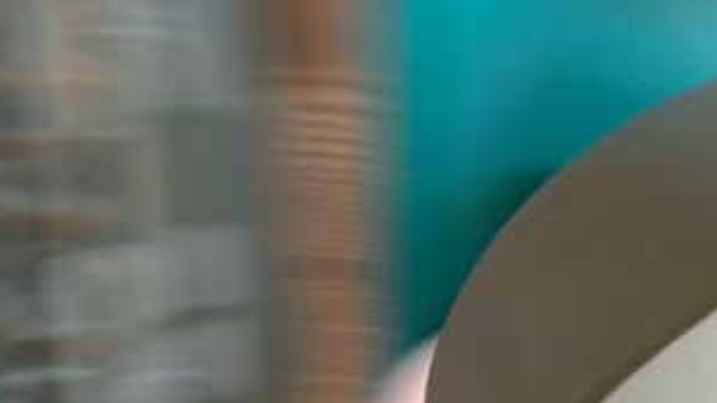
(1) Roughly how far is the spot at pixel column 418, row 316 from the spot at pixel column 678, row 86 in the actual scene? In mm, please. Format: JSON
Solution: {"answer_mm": 122}
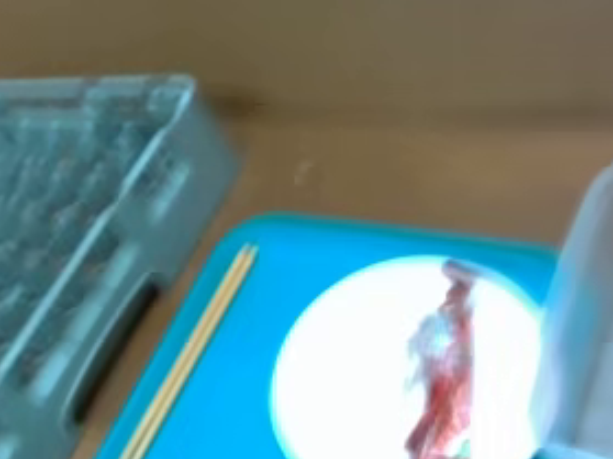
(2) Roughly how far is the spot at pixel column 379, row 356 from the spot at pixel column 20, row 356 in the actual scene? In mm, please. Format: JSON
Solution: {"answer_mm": 265}
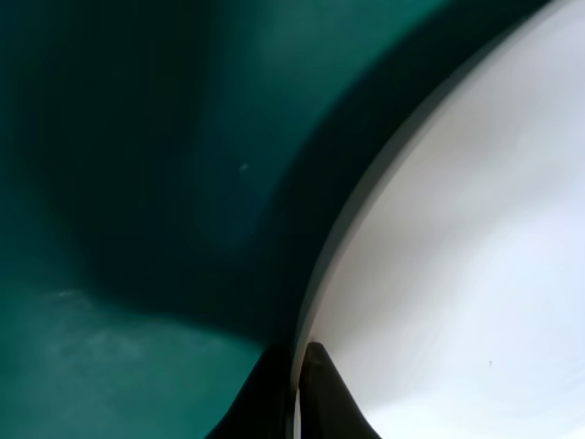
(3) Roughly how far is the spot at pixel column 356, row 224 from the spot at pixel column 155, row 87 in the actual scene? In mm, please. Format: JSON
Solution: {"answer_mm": 50}
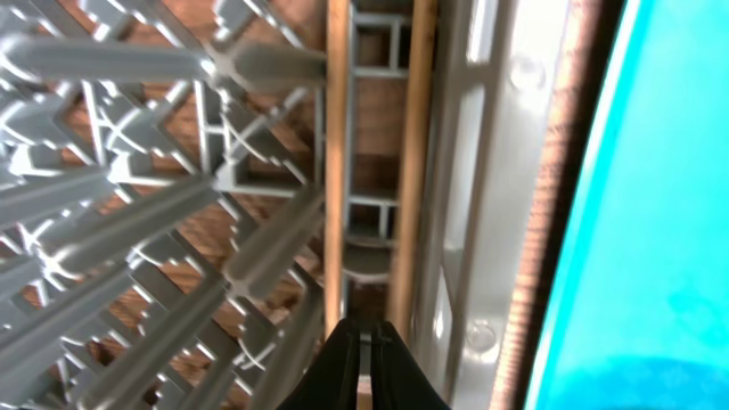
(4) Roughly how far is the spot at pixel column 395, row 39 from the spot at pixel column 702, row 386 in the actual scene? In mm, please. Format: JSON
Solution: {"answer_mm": 225}
